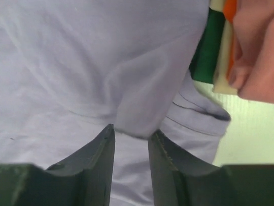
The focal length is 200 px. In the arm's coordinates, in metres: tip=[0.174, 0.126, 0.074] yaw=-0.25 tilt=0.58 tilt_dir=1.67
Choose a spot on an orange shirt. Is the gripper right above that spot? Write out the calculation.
Orange shirt: at (230, 4)
Going straight down, the gripper lands at: (130, 126)
Offset right in the image ≈ 0.062 m
Offset up in the image ≈ 0.084 m
Image right, in the arm's axes = (cos(yaw), sin(yaw)) = (cos(-0.25), sin(-0.25)) = (0.969, -0.247)
Image up, in the arm's axes = (-sin(yaw), cos(yaw)) = (0.247, 0.969)
Move = offset right × image right + offset up × image up = 0.062 × (0.969, -0.247) + 0.084 × (0.247, 0.969) = (0.081, 0.066) m
New position = tip + move = (0.174, 0.126) + (0.081, 0.066) = (0.255, 0.192) m
Length of the move = √(0.081² + 0.066²) = 0.104 m
Lined up (within 0.02 m)? 0.104 ≥ 0.02, so no
